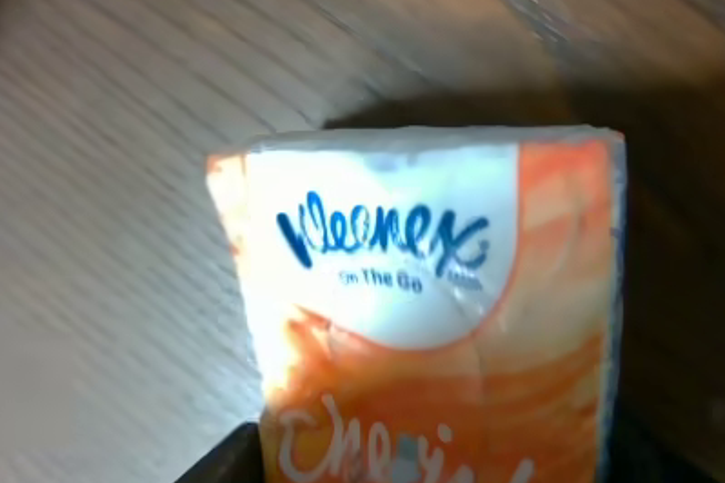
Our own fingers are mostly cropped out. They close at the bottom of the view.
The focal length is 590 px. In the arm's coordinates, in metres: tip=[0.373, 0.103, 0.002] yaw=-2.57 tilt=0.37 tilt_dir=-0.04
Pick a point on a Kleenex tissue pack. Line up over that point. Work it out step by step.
Kleenex tissue pack: pixel (431, 378)
Where the gripper would land: (415, 466)
Gap right in the image ≈ 0.008 m
Gap up in the image ≈ 0.024 m
Image right, in the arm's axes = (cos(yaw), sin(yaw)) = (cos(-2.57), sin(-2.57)) = (-0.841, -0.541)
Image up, in the arm's axes = (-sin(yaw), cos(yaw)) = (0.541, -0.841)
Move = gap right × image right + gap up × image up = 0.008 × (-0.841, -0.541) + 0.024 × (0.541, -0.841) = (0.006, -0.025) m
Target = tip + move = (0.373, 0.103) + (0.006, -0.025) = (0.379, 0.078) m
Distance to move = √(0.006² + (-0.025)²) = 0.026 m
Lined up before the move (within 0.02 m)? 0.026 ≥ 0.02, so no
